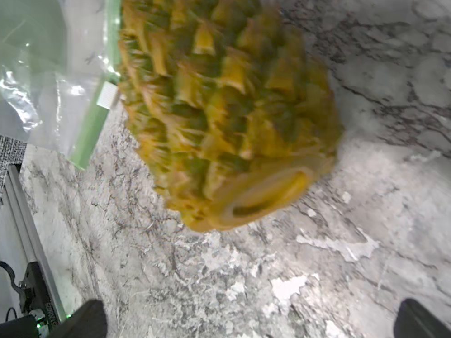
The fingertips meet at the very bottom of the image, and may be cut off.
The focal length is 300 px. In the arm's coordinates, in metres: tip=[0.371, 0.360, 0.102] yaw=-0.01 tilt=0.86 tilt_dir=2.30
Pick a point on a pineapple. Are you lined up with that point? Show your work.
Pineapple: pixel (233, 124)
Going straight down, the gripper lands at: (354, 267)
Error right in the picture: about -0.015 m
Error up in the picture: about 0.061 m
Picture right, in the arm's axes = (cos(yaw), sin(yaw)) = (cos(-0.01), sin(-0.01)) = (1.000, -0.010)
Picture up, in the arm's axes = (-sin(yaw), cos(yaw)) = (0.010, 1.000)
Move = error right * picture right + error up * picture up = -0.015 * (1.000, -0.010) + 0.061 * (0.010, 1.000) = (-0.014, 0.061) m
Target = tip + move = (0.371, 0.360) + (-0.014, 0.061) = (0.357, 0.421) m
Length of the move = sqrt((-0.014)^2 + 0.061^2) = 0.063 m
Lined up (within 0.02 m)? 0.063 >= 0.02, so no
